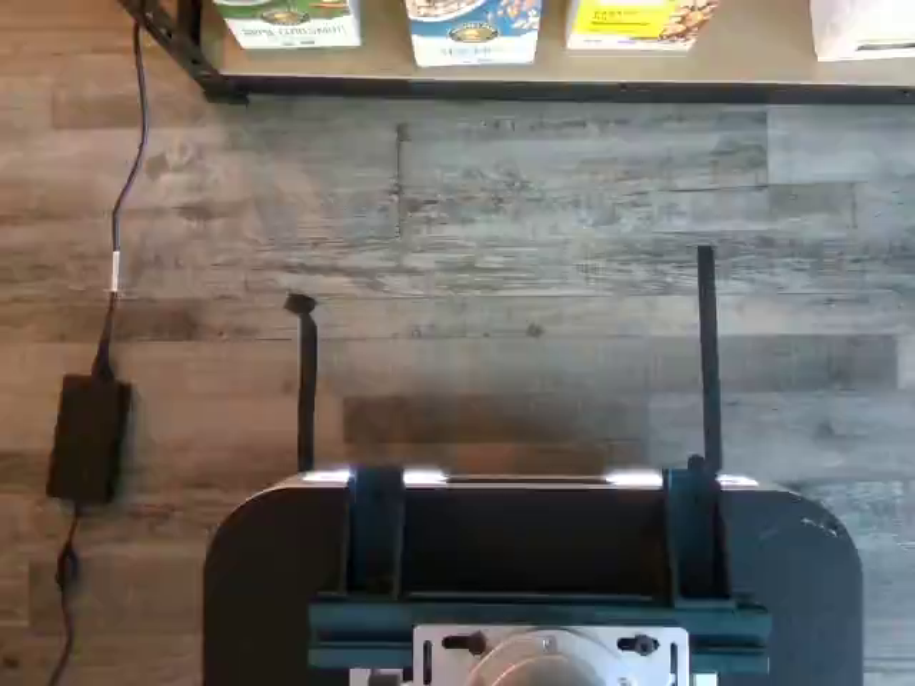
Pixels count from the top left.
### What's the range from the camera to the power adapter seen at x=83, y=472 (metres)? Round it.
about 0.98 m

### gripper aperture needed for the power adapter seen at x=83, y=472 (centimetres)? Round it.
about 7 cm

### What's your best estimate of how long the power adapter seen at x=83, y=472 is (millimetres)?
about 148 mm

